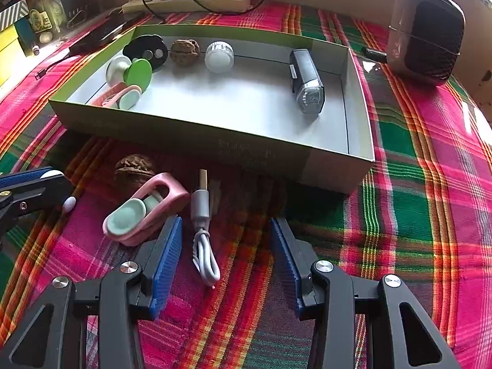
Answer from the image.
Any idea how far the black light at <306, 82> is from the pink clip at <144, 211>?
Around 5.7 in.

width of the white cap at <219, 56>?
Around 1.1 in.

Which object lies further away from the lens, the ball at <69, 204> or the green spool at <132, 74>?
The green spool.

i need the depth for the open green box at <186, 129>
Around 5.3 in.

